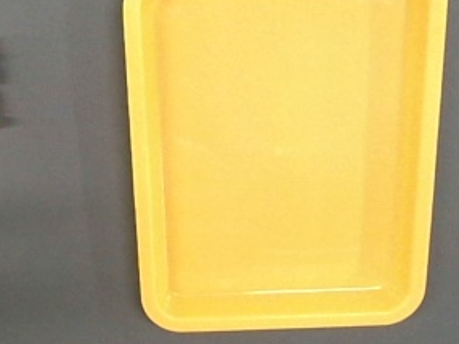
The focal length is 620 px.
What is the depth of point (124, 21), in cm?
54.3
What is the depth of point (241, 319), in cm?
59.4
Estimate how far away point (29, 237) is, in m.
0.603
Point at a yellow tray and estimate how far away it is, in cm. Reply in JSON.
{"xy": [283, 139], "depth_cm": 56.5}
